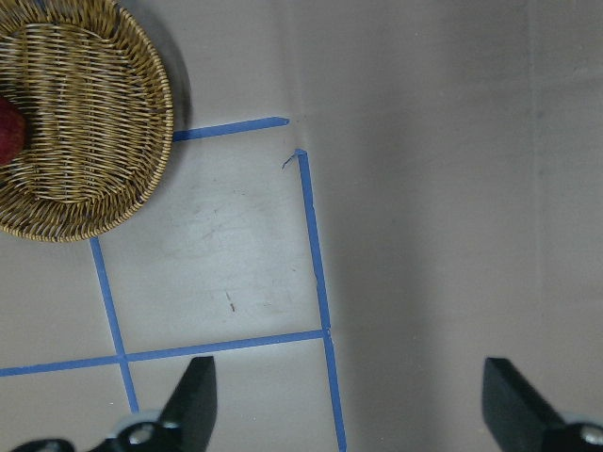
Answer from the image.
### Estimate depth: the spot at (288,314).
The camera is 48.9 cm from the spot at (288,314).

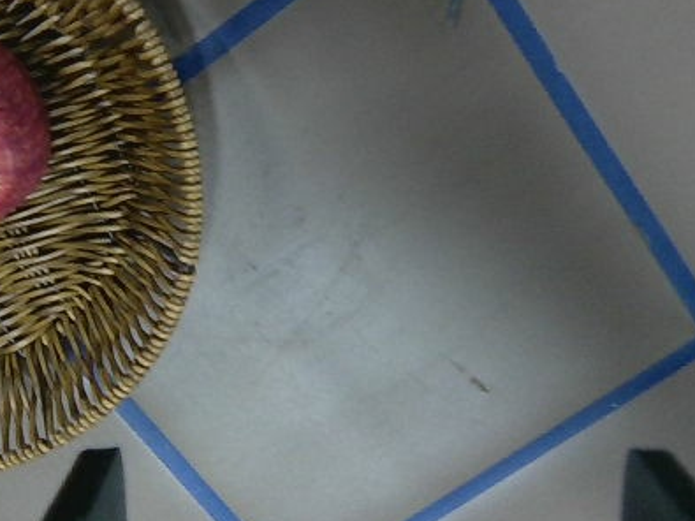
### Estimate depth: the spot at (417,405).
The camera is 39.0 cm from the spot at (417,405).

